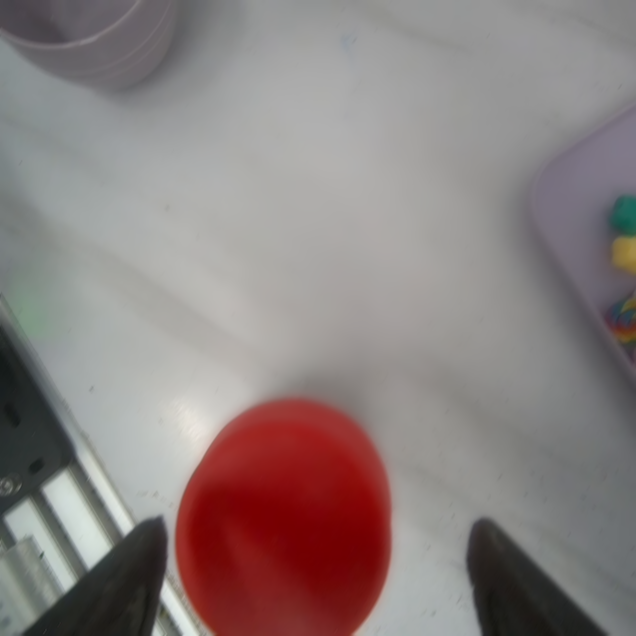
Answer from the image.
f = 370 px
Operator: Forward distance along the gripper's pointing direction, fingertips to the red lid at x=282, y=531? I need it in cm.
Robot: 0.8 cm
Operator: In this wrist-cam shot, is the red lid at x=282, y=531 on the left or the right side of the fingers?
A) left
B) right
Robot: A
